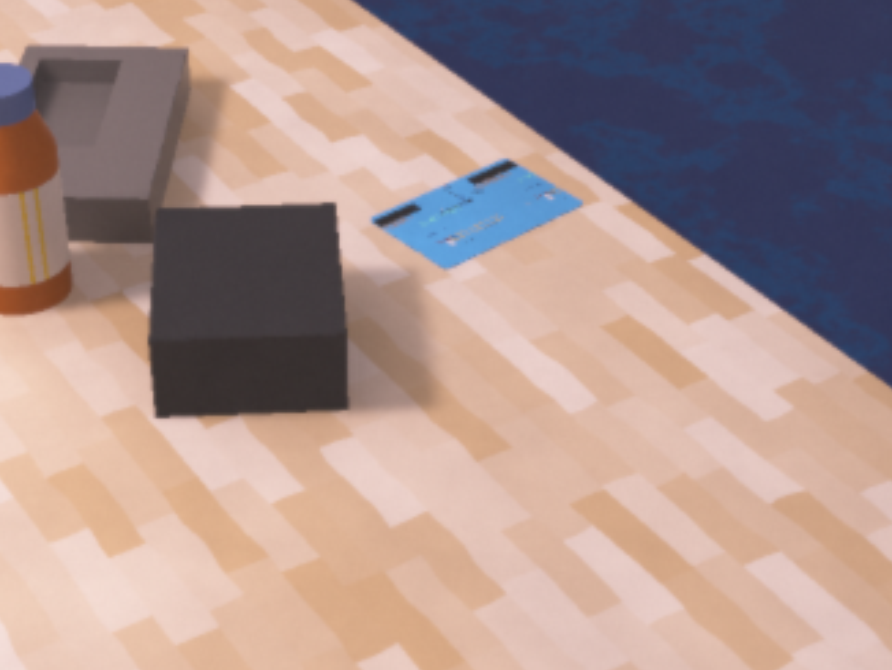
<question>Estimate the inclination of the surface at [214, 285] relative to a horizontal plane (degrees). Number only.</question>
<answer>0</answer>
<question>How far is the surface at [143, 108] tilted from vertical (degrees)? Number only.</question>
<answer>90</answer>
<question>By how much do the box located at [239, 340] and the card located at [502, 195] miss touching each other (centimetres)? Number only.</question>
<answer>4.0</answer>
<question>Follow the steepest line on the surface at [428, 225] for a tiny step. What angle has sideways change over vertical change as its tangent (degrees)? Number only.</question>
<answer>90</answer>
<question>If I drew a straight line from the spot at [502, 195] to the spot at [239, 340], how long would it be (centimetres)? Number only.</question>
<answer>20.2</answer>
